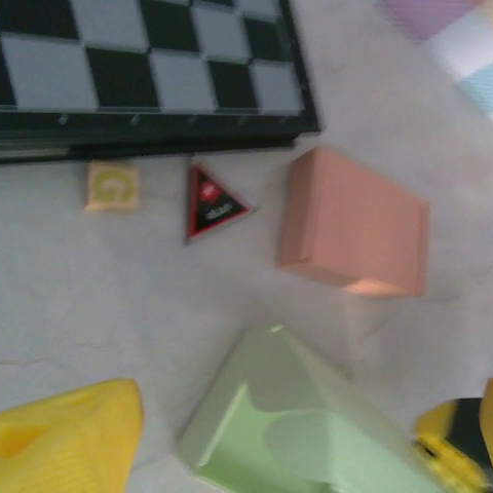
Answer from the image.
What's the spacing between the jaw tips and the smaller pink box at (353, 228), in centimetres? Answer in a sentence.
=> The smaller pink box at (353, 228) lies roughly 27.3 cm from the fingertips.
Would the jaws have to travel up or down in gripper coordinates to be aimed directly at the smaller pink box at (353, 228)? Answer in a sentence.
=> For pointing at the smaller pink box at (353, 228), the required vertical shift in the gripper frame is down.
